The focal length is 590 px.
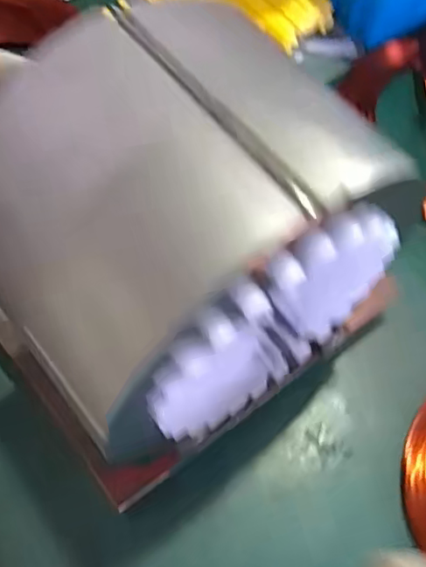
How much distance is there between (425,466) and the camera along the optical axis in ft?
1.037

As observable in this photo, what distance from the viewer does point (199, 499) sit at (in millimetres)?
322

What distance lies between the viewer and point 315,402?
0.343 metres

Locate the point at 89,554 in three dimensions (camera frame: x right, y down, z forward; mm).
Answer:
(-62, 140, 307)

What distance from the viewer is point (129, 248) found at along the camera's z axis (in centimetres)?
17.6

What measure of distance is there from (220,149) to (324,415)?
215mm

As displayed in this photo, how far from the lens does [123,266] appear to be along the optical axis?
17.7cm

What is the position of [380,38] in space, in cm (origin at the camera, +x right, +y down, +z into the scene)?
(13.4, -19.3, 45.8)

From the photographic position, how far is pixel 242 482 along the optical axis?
32.5 cm

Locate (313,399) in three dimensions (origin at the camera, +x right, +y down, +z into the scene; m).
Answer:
(0.061, 0.070, 0.343)

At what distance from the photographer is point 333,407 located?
34.1cm

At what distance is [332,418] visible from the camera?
338 mm

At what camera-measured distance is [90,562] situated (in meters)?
0.305
